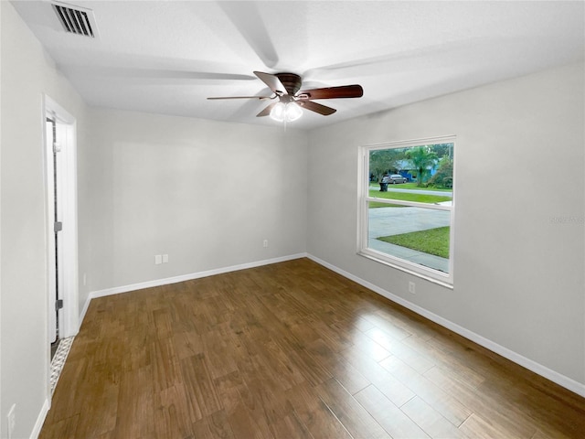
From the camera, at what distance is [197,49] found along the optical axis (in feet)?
5.87

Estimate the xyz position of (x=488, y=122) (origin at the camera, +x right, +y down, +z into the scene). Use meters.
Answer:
(1.74, -0.86, 2.38)

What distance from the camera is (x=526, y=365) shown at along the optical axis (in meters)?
2.21

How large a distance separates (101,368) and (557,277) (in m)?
3.64

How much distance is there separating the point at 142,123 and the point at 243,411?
3.49 meters

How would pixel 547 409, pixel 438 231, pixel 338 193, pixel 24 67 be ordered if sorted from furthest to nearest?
1. pixel 338 193
2. pixel 438 231
3. pixel 547 409
4. pixel 24 67

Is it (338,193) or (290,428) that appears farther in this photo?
(338,193)

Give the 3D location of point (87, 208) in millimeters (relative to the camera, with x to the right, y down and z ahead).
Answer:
(-2424, -135, 3182)

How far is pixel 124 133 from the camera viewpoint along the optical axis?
11.3 feet

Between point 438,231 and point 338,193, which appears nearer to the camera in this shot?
point 438,231

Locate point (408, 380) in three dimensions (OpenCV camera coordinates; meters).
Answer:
(0.88, 1.23, 2.06)

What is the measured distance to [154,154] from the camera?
12.0ft

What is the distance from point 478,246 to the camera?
2520 mm

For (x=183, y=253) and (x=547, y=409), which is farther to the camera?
(x=183, y=253)

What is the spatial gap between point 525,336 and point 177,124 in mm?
4454

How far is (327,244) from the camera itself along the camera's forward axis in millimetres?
4566

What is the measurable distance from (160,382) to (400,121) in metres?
3.47

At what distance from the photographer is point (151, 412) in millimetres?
1758

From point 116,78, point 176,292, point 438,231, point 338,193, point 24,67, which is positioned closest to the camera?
point 24,67

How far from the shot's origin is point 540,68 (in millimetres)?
2010

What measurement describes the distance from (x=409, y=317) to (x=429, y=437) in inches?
57.5

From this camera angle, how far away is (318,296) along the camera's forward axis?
3502 mm

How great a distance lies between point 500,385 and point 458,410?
49 cm
